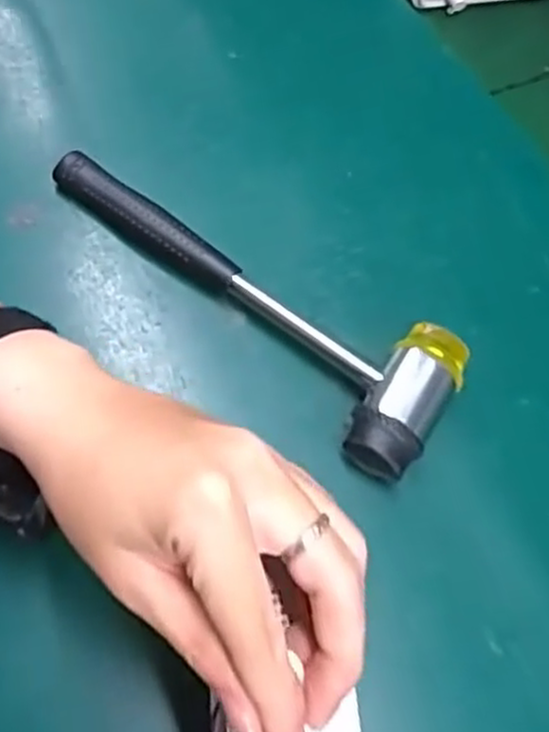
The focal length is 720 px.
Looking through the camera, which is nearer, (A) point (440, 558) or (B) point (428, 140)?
(A) point (440, 558)

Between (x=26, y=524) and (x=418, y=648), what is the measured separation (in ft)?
0.604

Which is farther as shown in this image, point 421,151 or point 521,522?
point 421,151

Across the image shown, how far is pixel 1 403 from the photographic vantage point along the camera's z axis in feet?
0.860

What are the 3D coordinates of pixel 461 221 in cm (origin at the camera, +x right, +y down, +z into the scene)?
(11.2, -9.3, 45.7)

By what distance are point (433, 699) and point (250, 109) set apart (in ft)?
1.102

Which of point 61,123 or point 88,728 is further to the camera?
point 61,123

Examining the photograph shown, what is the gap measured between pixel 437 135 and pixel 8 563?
1.198 feet

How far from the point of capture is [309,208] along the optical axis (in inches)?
17.74

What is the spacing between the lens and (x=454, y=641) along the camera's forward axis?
0.380m

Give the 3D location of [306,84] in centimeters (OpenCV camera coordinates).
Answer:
(2.4, -19.9, 48.8)

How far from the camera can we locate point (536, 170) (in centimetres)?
49.8

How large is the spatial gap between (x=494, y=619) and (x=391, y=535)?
5.3cm

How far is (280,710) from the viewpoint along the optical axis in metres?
0.237

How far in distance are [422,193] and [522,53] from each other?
7.18 inches

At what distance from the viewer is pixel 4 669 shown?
15.19 inches

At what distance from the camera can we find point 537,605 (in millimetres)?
388

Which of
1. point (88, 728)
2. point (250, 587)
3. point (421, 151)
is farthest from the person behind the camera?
point (421, 151)

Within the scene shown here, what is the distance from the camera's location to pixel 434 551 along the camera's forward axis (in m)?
0.392

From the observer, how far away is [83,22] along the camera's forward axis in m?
0.485

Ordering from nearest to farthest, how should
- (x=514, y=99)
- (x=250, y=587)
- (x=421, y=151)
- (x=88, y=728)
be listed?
1. (x=250, y=587)
2. (x=88, y=728)
3. (x=421, y=151)
4. (x=514, y=99)

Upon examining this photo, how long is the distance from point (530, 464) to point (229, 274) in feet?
0.579

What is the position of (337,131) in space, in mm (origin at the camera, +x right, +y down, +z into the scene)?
(43, -160, 476)
